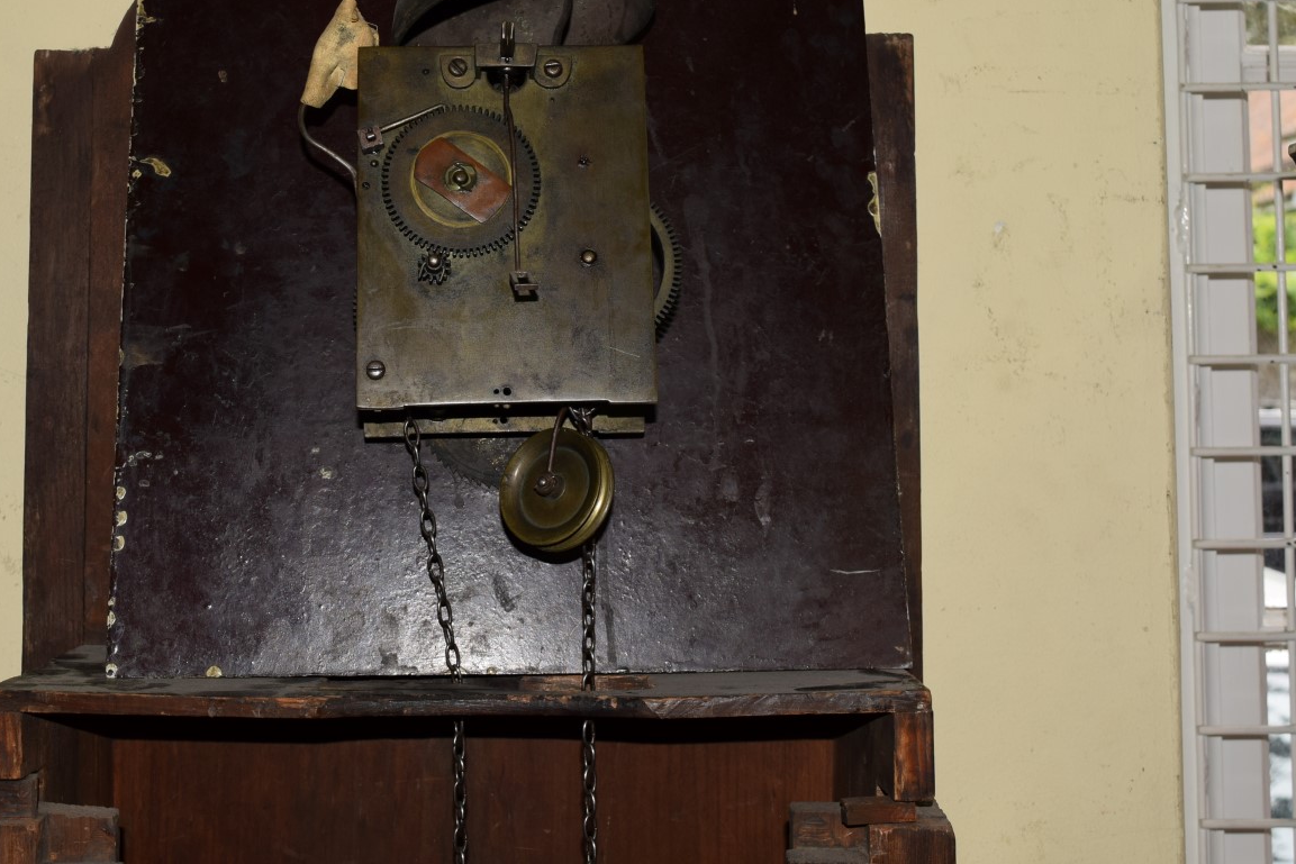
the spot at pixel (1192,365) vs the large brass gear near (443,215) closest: large brass gear near (443,215)
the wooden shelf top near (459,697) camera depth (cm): 91.6
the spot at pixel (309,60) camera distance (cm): 103.9
